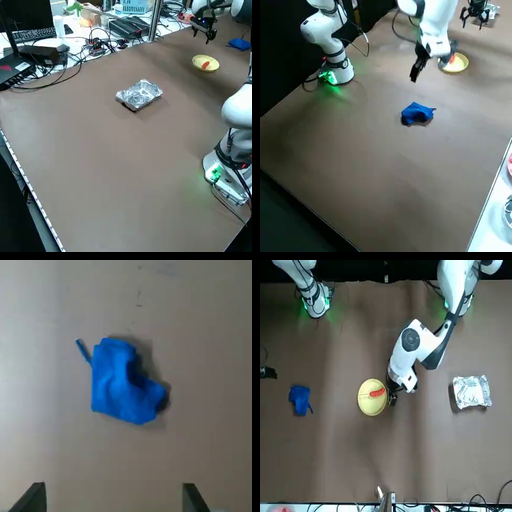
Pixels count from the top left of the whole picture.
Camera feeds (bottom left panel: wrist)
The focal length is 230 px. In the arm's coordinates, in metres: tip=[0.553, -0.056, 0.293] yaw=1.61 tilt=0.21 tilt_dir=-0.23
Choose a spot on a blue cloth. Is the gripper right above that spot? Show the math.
Blue cloth: at (122, 387)
Where the gripper would land: (131, 391)
Offset right in the image ~ -0.016 m
Offset up in the image ~ 0.006 m
Image right, in the arm's axes = (cos(yaw), sin(yaw)) = (cos(1.61), sin(1.61)) = (-0.039, 0.999)
Image up, in the arm's axes = (-sin(yaw), cos(yaw)) = (-0.999, -0.039)
Move = offset right * image right + offset up * image up = -0.016 * (-0.039, 0.999) + 0.006 * (-0.999, -0.039) = (-0.005, -0.016) m
Goal = tip + move = (0.553, -0.056) + (-0.005, -0.016) = (0.548, -0.072) m
Length of the move = sqrt((-0.005)**2 + (-0.016)**2) = 0.017 m
Lined up (within 0.02 m)? 0.017 < 0.02, so yes
